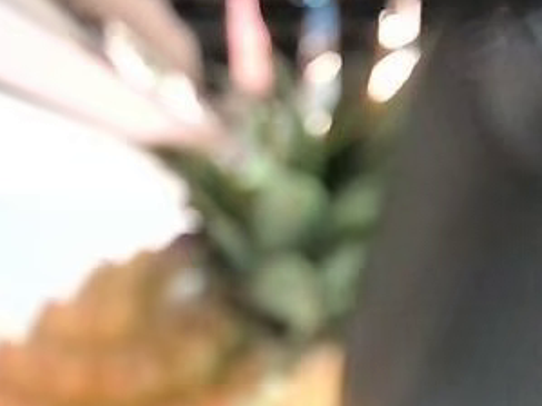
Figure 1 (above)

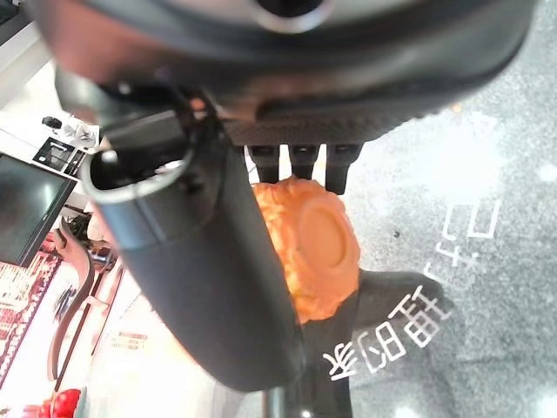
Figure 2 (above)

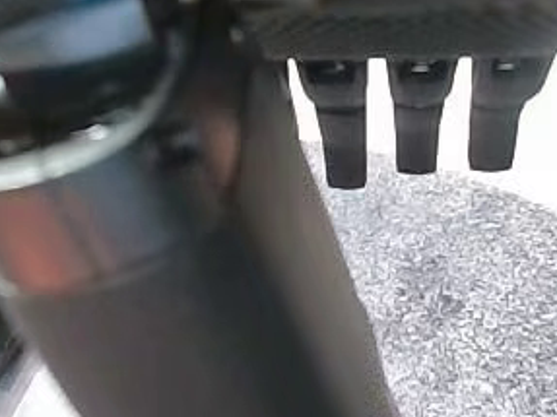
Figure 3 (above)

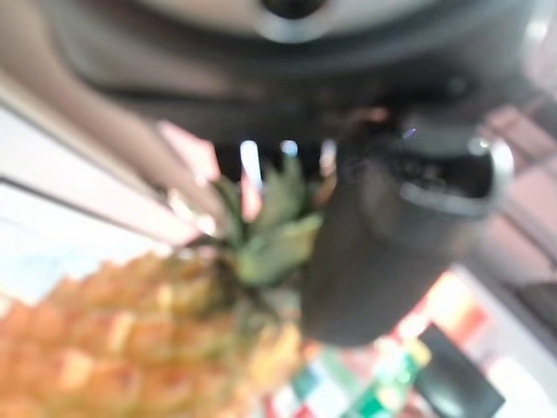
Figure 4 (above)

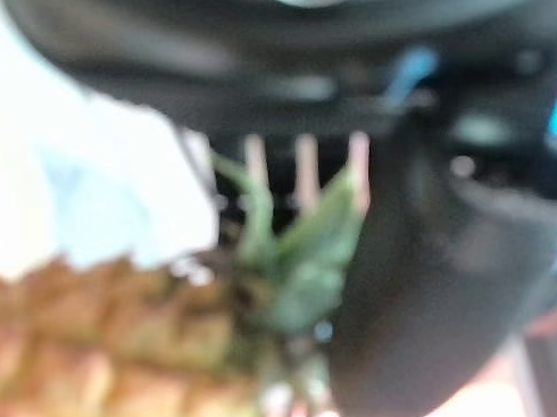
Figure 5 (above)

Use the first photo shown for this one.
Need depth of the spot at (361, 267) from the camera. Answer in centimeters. 10.2 centimeters
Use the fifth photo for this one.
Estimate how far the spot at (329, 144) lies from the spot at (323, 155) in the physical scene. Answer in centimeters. 0.5 centimeters
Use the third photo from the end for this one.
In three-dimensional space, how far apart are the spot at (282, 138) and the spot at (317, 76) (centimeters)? 4.8 centimeters
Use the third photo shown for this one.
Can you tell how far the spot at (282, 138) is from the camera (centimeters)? 6.9 centimeters
